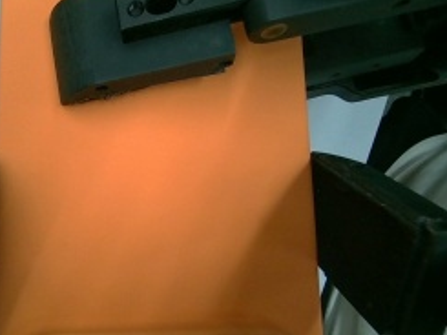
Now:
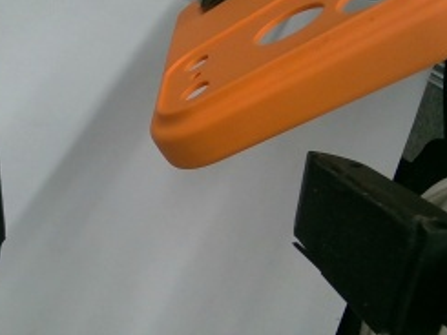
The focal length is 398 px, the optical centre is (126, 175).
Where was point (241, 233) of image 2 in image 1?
hidden
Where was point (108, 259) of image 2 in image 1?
hidden
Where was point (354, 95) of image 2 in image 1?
moved
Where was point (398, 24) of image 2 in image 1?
moved
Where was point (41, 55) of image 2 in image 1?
out of view
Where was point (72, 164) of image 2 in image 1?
out of view
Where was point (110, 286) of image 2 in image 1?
out of view
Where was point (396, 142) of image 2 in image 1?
[365, 134]
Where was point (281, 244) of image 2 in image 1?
hidden
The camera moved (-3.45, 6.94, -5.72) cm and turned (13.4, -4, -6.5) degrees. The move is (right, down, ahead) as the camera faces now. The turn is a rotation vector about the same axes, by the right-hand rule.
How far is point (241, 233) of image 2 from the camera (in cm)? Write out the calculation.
In image 1: hidden, so can't triangulate
Estimated depth ≈ 24.8 cm
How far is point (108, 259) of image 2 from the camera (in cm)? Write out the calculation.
In image 1: hidden, so can't triangulate
Estimated depth ≈ 23.6 cm
